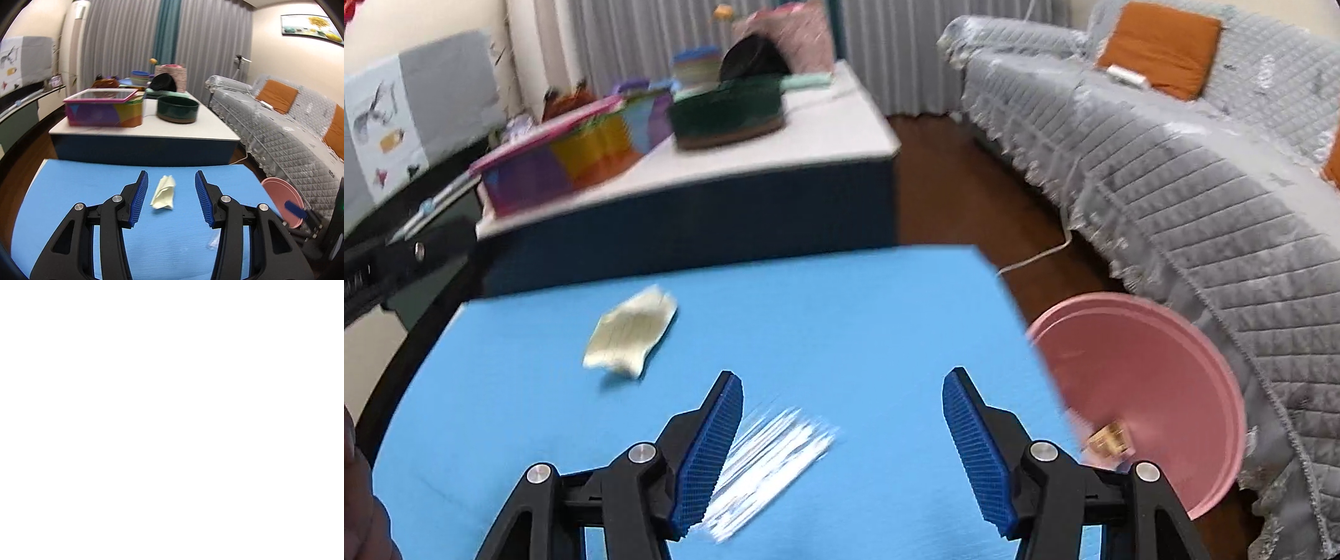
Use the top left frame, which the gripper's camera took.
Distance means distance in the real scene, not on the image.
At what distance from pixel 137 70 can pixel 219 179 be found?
1.968 meters

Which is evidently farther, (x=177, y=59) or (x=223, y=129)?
(x=177, y=59)

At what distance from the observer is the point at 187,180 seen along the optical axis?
0.335 metres

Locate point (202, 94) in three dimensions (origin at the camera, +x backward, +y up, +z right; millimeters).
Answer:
(-2130, 789, 528)

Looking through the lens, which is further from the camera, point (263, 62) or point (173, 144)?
point (263, 62)

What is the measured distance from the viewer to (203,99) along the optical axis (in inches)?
85.94

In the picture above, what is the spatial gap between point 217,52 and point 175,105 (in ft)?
6.840

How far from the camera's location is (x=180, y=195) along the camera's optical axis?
29.3 centimetres

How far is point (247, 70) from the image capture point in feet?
6.180

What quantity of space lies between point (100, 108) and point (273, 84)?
5.812ft

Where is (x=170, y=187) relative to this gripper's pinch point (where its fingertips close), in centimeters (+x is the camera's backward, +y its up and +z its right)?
(-13.7, -6.5, -0.3)

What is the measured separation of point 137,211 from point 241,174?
1.278 ft

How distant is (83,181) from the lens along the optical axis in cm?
27.5

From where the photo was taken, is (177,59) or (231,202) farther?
(177,59)

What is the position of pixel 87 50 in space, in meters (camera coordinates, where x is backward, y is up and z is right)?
(-1.401, 1.424, -1.346)

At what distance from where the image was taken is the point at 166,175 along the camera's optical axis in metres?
0.343

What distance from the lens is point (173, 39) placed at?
1.566m

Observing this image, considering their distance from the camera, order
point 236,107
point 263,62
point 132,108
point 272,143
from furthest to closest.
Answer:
point 263,62 > point 236,107 > point 272,143 > point 132,108

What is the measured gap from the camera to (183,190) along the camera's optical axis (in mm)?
307

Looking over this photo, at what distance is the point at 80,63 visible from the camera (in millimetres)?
1349

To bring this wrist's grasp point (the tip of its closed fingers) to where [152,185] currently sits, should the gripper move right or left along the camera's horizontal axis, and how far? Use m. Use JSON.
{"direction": "left", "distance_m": 0.049}

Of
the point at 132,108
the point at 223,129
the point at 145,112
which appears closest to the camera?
the point at 132,108

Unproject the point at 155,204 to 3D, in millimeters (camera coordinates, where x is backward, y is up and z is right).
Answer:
(-237, -126, -33)

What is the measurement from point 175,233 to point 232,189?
20.0 centimetres

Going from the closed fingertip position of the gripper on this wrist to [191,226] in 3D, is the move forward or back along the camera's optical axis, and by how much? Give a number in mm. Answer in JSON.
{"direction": "forward", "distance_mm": 94}

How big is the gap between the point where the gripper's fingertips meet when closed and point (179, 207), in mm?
175

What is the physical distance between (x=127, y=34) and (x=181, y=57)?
94.6 centimetres
